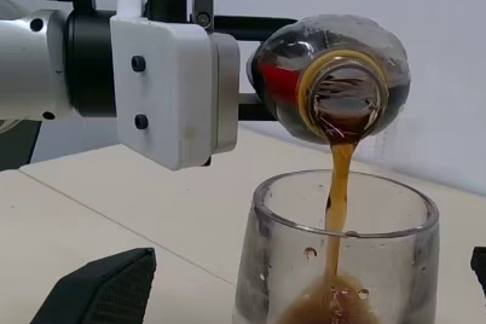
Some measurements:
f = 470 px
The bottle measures 5.2 centimetres across.
